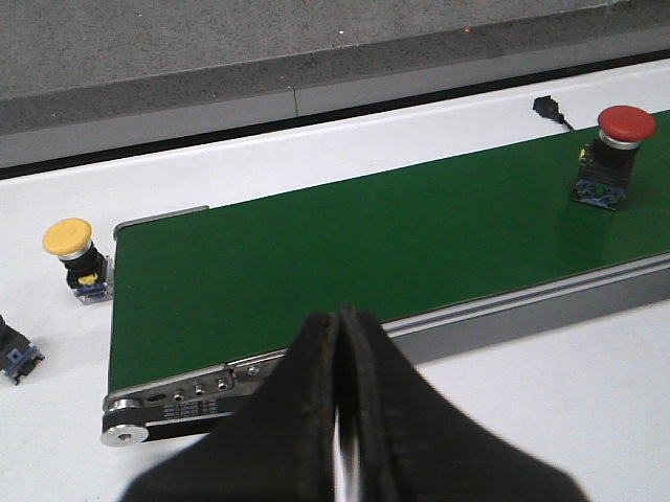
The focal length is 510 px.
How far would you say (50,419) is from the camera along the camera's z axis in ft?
1.288

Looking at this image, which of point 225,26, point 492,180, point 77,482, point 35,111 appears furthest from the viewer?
point 225,26

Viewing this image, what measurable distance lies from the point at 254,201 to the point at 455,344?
20.3 cm

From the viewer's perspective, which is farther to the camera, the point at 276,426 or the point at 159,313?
the point at 159,313

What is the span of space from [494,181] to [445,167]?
44mm

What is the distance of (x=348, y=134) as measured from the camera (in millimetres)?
609

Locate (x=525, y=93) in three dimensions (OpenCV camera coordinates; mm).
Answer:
(234, -169, 643)

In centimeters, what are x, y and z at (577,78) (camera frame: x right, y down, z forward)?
(30.4, -19.0, 65.6)

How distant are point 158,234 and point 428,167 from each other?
0.237 meters

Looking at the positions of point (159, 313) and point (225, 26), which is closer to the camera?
point (159, 313)

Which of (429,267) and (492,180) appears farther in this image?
(492,180)

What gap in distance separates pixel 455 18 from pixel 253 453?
604 mm

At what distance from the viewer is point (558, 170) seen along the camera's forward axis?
0.446 m

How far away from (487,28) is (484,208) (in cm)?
26.4

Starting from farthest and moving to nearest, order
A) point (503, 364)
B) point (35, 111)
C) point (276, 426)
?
point (35, 111)
point (503, 364)
point (276, 426)

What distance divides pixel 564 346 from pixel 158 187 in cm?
42.6

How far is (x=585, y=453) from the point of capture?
35.8 centimetres

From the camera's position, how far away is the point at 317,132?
615mm

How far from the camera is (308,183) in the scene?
0.557 m

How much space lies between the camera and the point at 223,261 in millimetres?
399

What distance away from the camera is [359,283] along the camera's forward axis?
1.239 ft

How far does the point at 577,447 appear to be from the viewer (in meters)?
0.361

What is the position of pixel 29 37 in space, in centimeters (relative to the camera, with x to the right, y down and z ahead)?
(-35.7, -22.5, 60.8)
